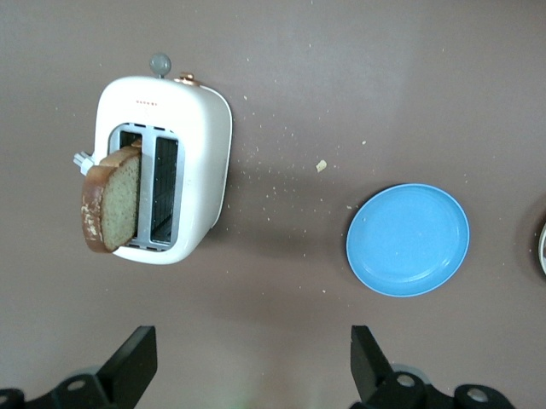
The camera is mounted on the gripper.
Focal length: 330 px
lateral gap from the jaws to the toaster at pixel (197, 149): left 7.7 cm
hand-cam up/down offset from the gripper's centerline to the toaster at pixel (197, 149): up 10.9 cm
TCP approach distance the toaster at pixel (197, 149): 21.4 cm
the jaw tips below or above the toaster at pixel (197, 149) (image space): below
